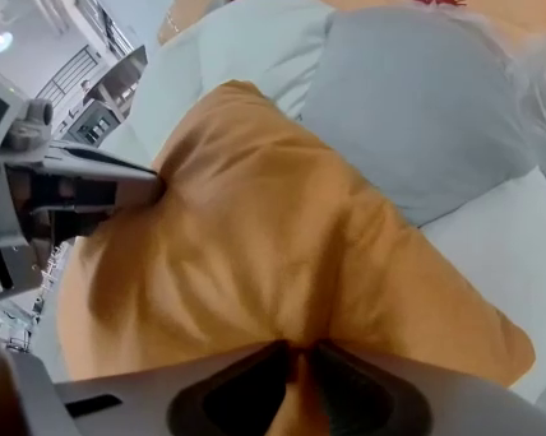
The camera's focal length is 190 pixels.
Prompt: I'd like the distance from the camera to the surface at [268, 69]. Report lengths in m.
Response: 0.234 meters

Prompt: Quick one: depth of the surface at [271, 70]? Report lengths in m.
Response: 0.233 meters

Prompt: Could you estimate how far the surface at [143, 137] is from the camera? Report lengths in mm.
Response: 392 millimeters

